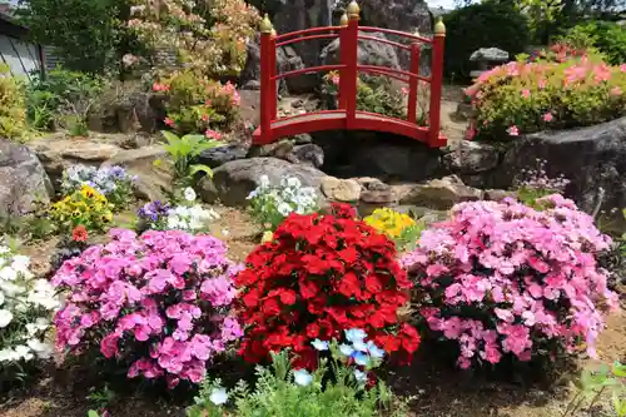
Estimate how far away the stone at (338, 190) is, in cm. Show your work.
Opposite edges: (320, 185), (361, 191)
True span ≈ 41.9 cm
Span in pixels = √((361 - 320)² + (191 - 185)²) = 41 px
Focal length ≈ 640 px
Distance from the camera = focal length × true span / span in pixels = 640 × 41.9 / 41 = 654.0 cm
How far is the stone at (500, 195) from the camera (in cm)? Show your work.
Opposite edges: (484, 194), (516, 195)
True span ≈ 35.3 cm
Span in pixels = √((516 - 484)² + (195 - 194)²) = 32 px
Distance from the camera = focal length × true span / span in pixels = 640 × 35.3 / 32 = 706.0 cm
